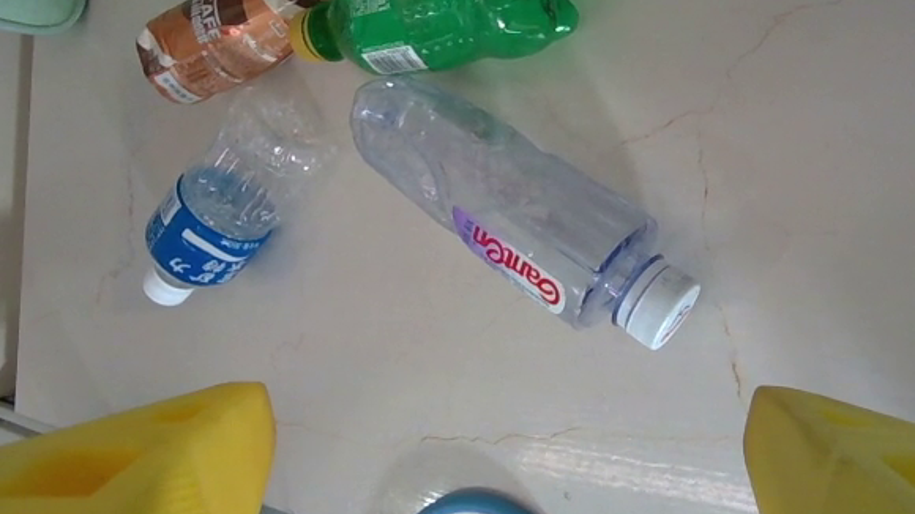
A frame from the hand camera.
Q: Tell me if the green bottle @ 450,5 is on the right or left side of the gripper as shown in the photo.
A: left
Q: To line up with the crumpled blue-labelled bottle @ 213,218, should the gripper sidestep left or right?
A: left
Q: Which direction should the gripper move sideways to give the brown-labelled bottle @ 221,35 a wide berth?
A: right
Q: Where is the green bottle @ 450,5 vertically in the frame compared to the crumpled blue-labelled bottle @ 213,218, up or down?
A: up
